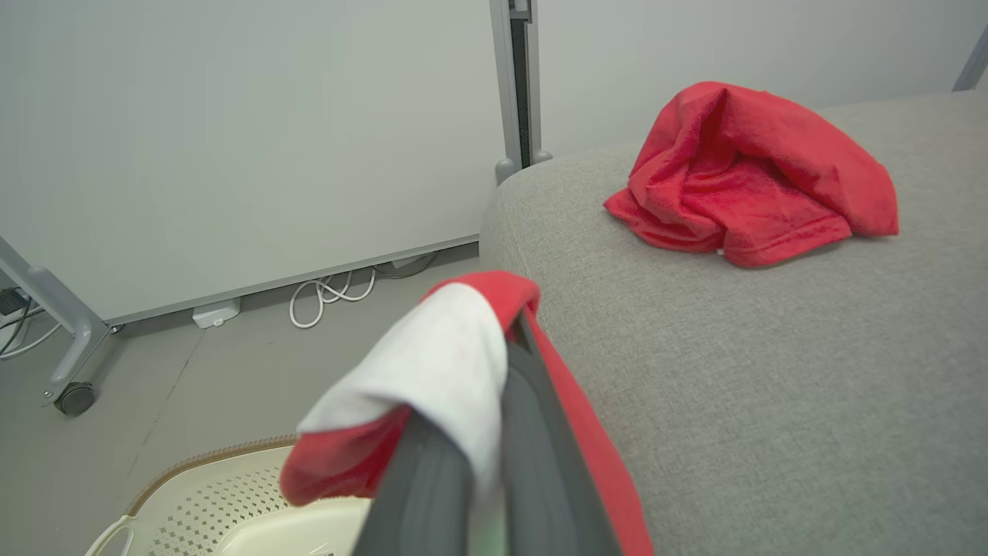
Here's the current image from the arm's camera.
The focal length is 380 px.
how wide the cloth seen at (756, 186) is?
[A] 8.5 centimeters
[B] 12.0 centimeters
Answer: B
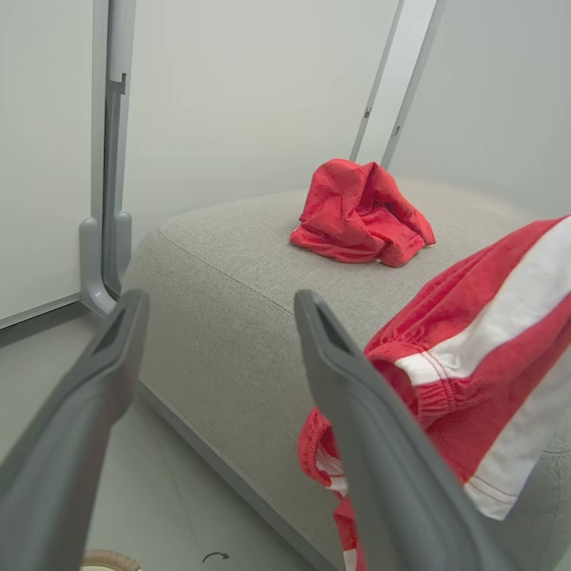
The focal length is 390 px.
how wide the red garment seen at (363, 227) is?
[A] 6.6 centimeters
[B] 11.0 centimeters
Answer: B
